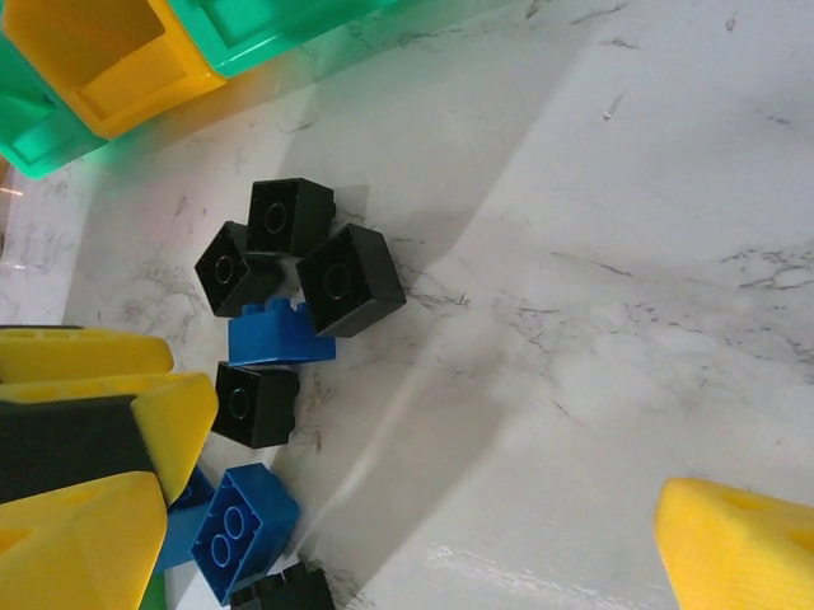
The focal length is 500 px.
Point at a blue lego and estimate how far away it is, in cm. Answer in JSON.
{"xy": [252, 515], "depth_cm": 20.7}
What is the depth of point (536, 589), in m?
0.155
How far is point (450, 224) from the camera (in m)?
0.184
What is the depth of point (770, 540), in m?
0.066
